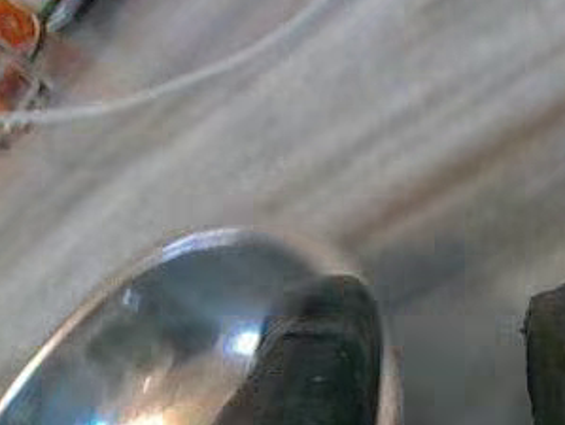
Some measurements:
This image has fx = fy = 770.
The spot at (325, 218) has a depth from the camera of 20 cm.
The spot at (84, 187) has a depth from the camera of 39 cm.
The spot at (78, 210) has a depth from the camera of 38 cm.
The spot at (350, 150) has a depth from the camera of 21 cm.
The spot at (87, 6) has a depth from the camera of 59 cm.
